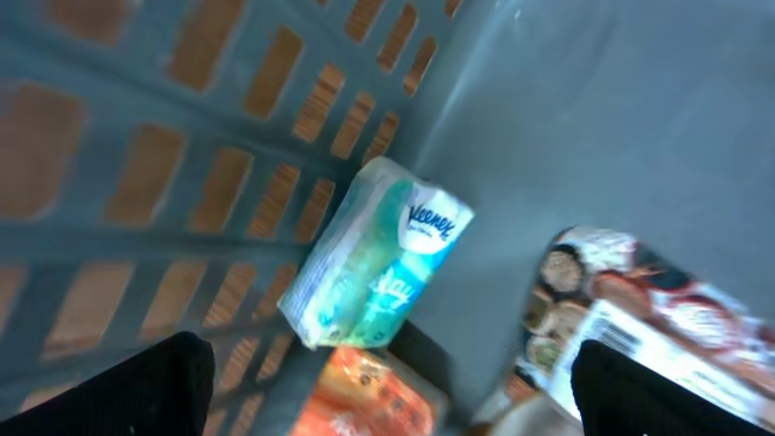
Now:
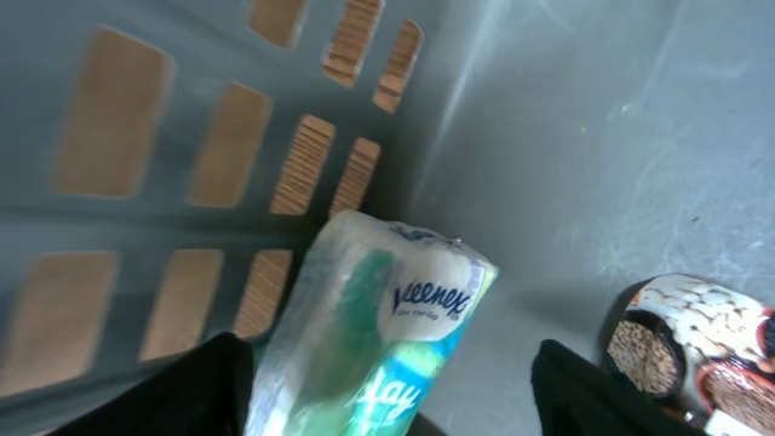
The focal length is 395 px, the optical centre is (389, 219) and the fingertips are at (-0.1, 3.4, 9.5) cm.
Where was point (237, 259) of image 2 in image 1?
[307, 179]
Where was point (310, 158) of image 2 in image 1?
[357, 122]
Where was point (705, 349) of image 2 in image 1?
[598, 265]
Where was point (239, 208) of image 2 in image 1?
[314, 143]
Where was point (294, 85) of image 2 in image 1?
[359, 69]
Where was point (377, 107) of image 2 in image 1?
[402, 91]
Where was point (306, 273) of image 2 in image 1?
[351, 194]
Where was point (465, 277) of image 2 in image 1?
[453, 211]
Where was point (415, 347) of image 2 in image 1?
[416, 256]
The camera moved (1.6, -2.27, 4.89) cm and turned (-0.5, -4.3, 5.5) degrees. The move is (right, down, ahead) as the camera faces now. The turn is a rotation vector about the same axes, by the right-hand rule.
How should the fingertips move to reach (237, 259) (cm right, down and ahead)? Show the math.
Same point in image 1: (307, 179)
Lens distortion: small
Corrected for the turn = (307, 179) rotated by (0.5, 4.3, -5.5) degrees = (334, 183)
Shift in x = 334 - 237 = 97 px
Pixels from centre = 334 - 389 = -55 px
Depth = (focal length * move right - pixels from centre * move ahead) / shift = (395 * 1.6 - (-55) * 4.89) / 97 = (632 - (-268.95)) / 97 = 900.95 / 97 = 9.3 cm
Right of the camera = (x - centre x) * depth / focal length = (237 - 389) * 9.3 / 395 = -3.6 cm
Down from the camera = (y - centre y) * depth / focal length = (259 - 219) * 9.3 / 395 = 0.9 cm
From the fingertips = (right, down, depth) - fingertips = (-3.6, 0.9, 9.3) - (-0.1, 3.4, 9.5) = (-3.5, -2.5, -0.2) cm
Between the fingers? no
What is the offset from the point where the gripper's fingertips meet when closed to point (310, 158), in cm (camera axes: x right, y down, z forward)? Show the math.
Same point in image 1: (357, 122)
Lens distortion: small
Corrected for the turn = (357, 122) rotated by (0.5, 4.3, -5.5) degrees = (377, 121)
Shift in x = 377 - 310 = 67 px
Pixels from centre = 377 - 389 = -12 px
Depth = (focal length * move right - pixels from centre * move ahead) / shift = (395 * 1.6 - (-12) * 4.89) / 67 = (632 - (-58.68)) / 67 = 690.68 / 67 = 10.3 cm
Right of the camera = (x - centre x) * depth / focal length = (310 - 389) * 10.3 / 395 = -2.1 cm
Down from the camera = (y - centre y) * depth / focal length = (158 - 219) * 10.3 / 395 = -1.6 cm
From the fingertips = (right, down, depth) - fingertips = (-2.1, -1.6, 10.3) - (-0.1, 3.4, 9.5) = (-2.0, -5.0, 0.8) cm
Between the fingers? no
